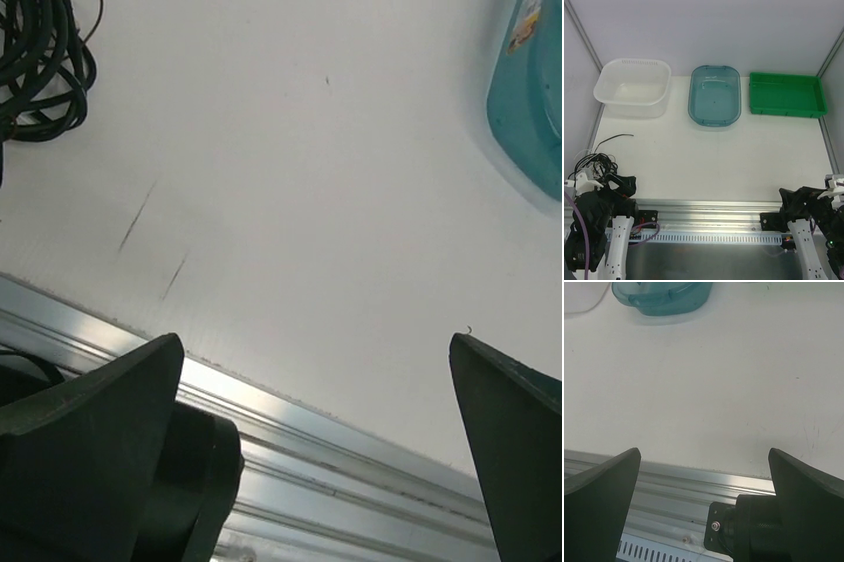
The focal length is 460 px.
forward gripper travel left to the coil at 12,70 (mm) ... 157
